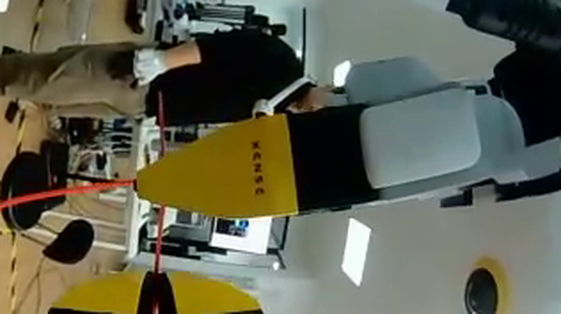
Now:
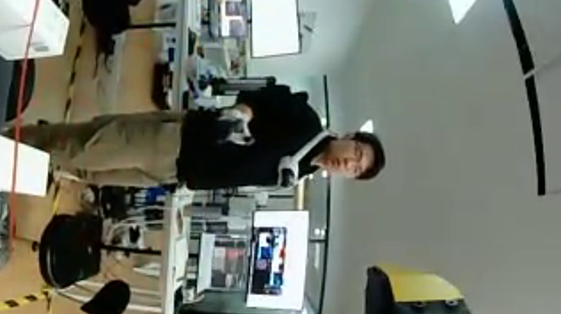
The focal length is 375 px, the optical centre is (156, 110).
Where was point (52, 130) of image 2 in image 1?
[15, 60]
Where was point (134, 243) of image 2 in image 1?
[100, 170]
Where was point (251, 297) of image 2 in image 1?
[215, 235]
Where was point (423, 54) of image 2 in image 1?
[410, 5]
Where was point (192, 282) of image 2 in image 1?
[158, 215]
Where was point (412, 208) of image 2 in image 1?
hidden
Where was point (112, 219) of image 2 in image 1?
[79, 145]
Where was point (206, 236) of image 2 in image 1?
hidden
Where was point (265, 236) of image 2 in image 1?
hidden
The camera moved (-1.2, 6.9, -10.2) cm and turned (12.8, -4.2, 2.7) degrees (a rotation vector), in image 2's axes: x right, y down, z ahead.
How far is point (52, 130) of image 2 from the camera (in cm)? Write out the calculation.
In image 1: (15, 60)
Lens distortion: too large to triangulate
Depth by eye ≈ 150.7 cm
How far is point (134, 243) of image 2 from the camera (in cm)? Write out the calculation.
In image 1: (100, 170)
Lens distortion: too large to triangulate
Depth by eye ≈ 308.4 cm
